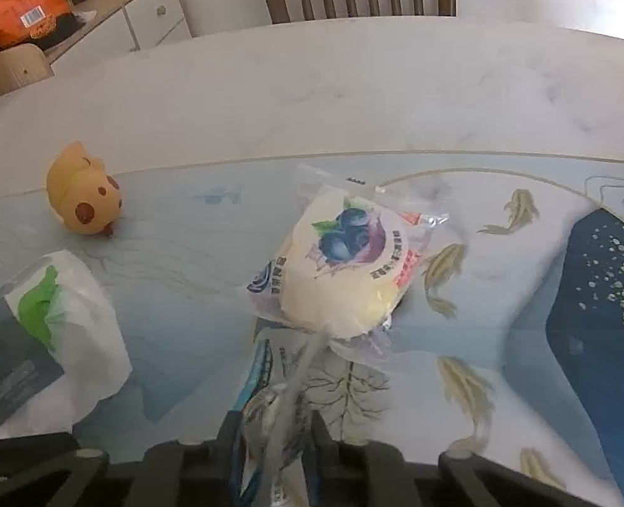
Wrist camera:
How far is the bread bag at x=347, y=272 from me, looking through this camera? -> 19.0 cm
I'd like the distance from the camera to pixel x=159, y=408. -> 20.2 cm
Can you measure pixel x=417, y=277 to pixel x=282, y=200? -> 10.2 cm
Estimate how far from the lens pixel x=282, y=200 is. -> 29.1 cm
